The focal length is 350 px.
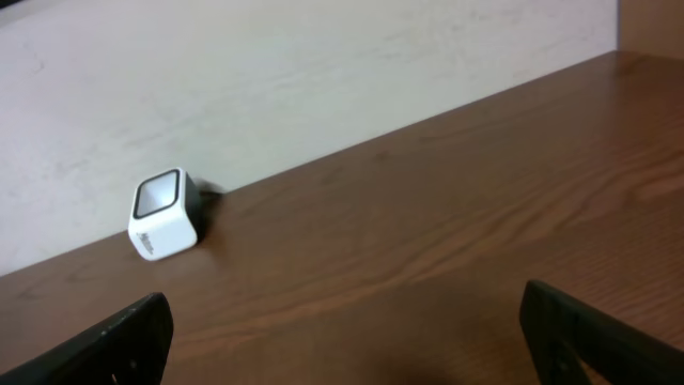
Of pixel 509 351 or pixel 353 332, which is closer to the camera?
pixel 509 351

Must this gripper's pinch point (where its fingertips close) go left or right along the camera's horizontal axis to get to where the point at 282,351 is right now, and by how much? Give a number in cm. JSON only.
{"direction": "left", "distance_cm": 4.8}

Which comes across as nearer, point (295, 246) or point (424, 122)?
point (295, 246)

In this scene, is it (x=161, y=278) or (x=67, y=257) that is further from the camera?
(x=67, y=257)

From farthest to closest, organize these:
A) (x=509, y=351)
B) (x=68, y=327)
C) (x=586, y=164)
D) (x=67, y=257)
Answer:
1. (x=67, y=257)
2. (x=68, y=327)
3. (x=586, y=164)
4. (x=509, y=351)

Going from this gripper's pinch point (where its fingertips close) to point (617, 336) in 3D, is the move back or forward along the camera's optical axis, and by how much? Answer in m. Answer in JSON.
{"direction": "back", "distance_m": 0.030}

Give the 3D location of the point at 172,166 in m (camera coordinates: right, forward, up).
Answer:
(-0.287, 0.596, 0.043)

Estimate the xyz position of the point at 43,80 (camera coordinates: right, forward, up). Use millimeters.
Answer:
(-445, 517, 166)

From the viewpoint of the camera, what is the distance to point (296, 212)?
0.481 m

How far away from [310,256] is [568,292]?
243 millimetres

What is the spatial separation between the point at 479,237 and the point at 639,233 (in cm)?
12.1

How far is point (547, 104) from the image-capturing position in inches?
19.69

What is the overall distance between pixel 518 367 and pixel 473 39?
489mm

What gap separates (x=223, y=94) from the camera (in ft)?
1.804

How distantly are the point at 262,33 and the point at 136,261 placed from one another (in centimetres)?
39.0

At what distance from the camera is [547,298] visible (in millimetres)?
84

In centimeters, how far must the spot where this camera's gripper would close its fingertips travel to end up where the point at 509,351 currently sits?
19.5

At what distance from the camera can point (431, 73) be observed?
56.4 cm

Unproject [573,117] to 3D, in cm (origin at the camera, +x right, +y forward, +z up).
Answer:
(30.7, 45.0, 9.7)

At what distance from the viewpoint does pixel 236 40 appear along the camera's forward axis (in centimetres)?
51.4

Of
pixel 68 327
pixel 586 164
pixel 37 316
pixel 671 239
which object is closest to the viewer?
pixel 671 239

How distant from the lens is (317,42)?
52.6 centimetres

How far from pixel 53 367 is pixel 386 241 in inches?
12.80

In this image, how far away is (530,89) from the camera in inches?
22.05

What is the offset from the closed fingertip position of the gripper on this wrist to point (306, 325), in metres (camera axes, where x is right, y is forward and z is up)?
(-0.029, 0.216, -0.086)

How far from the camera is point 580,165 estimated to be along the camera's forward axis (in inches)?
14.45

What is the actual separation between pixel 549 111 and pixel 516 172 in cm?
15.7
